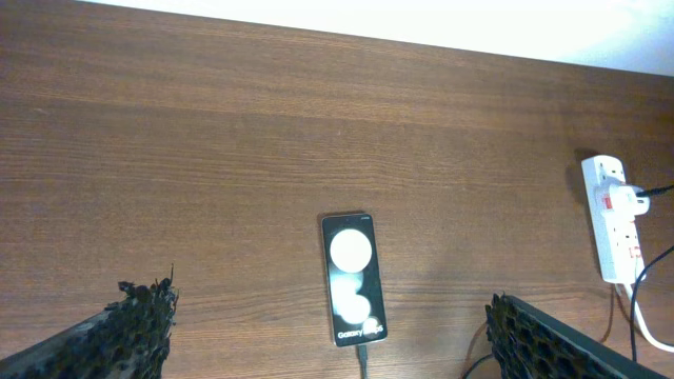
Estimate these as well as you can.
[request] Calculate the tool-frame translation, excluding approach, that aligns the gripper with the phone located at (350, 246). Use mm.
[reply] Right: 17 mm, down: 198 mm.
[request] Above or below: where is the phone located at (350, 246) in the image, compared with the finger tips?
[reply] Above.
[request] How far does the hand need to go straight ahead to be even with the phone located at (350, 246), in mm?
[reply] 308 mm.
